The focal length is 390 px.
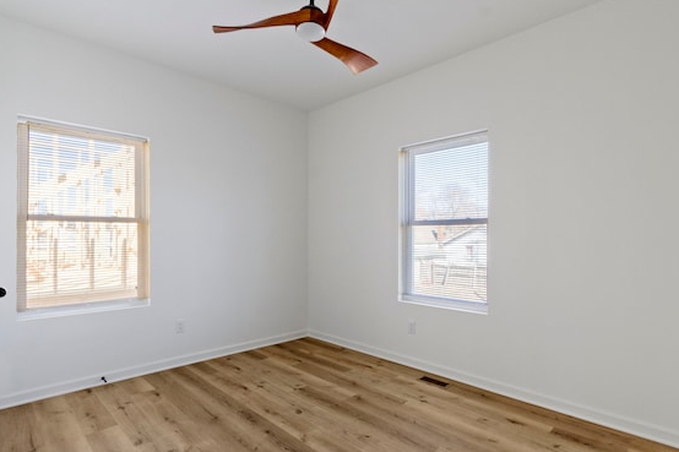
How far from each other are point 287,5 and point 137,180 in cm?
207

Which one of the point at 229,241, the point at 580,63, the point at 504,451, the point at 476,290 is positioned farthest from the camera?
the point at 229,241

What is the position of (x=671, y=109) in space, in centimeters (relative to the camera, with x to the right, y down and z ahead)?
(201, -70, 230)

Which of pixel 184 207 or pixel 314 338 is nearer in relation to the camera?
pixel 184 207

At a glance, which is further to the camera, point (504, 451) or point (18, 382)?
point (18, 382)

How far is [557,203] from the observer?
2.76 metres

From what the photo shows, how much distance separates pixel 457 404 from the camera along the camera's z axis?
9.26 feet

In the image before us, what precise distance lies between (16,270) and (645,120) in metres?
4.46

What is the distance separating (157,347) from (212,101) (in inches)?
97.1

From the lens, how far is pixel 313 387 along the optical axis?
317 centimetres

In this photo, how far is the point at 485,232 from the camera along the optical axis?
325 centimetres

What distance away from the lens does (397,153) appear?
3.86 m

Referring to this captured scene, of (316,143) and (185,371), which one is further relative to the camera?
(316,143)

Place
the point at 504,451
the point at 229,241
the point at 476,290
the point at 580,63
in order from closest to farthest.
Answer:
the point at 504,451, the point at 580,63, the point at 476,290, the point at 229,241

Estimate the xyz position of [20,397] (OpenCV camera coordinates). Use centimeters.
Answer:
(-235, 127, 287)

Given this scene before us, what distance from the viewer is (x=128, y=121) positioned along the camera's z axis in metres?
3.46

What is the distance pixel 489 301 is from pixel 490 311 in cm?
8

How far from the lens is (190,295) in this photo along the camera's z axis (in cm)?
381

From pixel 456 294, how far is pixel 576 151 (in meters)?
1.51

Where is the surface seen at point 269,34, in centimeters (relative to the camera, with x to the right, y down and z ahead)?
(-55, -149, 307)

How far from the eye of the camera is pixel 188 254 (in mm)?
3808

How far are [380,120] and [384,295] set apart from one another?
182 centimetres

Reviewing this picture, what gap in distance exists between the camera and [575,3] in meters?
2.60
